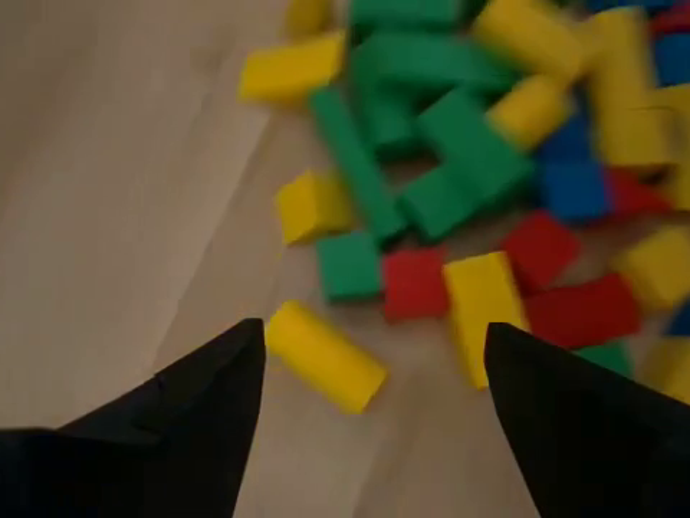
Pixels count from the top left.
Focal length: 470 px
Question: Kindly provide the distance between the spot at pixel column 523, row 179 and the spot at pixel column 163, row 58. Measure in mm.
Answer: Roughly 227 mm in a straight line.

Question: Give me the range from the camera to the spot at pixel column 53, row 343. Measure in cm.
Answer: Looks like 25.2 cm.

